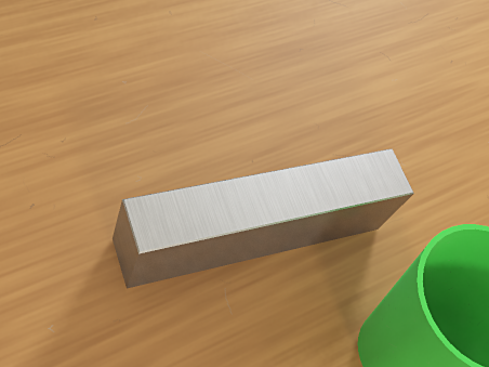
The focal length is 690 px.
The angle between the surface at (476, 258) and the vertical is 7°.
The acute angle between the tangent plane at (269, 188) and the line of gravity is 90°.
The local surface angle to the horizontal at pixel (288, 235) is 90°.
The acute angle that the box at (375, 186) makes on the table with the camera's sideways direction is 20°.
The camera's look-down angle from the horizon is 57°.
